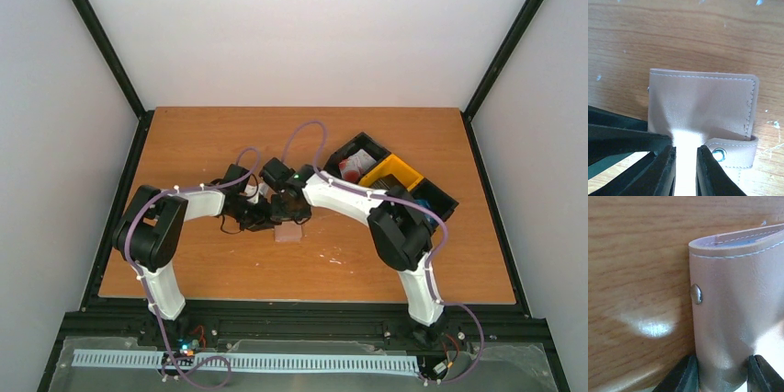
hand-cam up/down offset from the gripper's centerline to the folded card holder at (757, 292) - 37 mm up
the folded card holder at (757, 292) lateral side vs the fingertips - right
